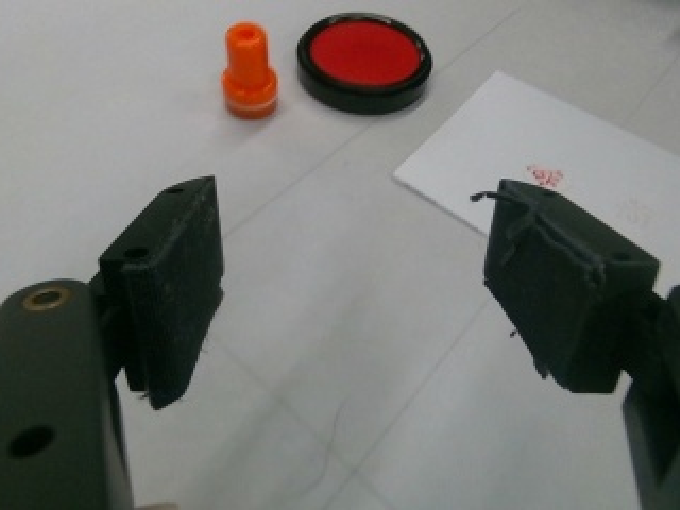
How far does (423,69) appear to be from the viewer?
8.97 inches

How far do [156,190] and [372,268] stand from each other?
95 millimetres

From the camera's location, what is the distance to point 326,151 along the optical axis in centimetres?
20.8

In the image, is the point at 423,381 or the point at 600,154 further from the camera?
the point at 600,154

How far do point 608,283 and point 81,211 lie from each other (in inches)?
7.06

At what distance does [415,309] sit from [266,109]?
11.7 centimetres

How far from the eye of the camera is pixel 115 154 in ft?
0.644

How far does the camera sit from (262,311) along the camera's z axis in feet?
0.531

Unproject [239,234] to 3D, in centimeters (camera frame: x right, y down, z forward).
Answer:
(-4.0, -0.8, 17.9)

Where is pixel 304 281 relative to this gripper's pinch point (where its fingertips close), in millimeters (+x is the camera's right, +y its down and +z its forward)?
(-14, 14, 62)

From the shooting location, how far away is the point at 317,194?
19.4cm

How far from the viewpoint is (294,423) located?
14.2 cm

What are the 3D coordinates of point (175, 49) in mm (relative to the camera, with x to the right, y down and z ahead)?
(-87, -109, 240)

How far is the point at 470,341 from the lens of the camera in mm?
163

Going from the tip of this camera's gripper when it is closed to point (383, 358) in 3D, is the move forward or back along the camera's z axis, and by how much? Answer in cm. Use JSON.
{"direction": "forward", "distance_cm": 4.9}

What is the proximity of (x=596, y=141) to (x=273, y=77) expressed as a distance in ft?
0.522

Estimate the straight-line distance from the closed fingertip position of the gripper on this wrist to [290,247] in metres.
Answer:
0.073

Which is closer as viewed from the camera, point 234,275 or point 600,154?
point 234,275

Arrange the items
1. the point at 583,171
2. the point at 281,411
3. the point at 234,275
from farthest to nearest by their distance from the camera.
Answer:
the point at 583,171 > the point at 234,275 > the point at 281,411

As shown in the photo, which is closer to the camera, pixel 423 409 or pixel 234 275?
pixel 423 409

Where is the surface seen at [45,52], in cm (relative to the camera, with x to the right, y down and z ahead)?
(-15.1, -10.4, 23.0)

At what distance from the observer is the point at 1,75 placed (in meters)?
0.218

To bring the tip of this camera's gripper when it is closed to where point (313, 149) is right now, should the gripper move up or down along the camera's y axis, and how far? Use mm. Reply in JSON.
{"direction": "up", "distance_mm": 43}

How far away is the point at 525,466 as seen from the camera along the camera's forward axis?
0.464 ft

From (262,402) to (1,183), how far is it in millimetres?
142

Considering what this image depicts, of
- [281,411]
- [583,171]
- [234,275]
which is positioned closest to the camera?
[281,411]

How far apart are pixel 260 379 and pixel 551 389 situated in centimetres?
9.7
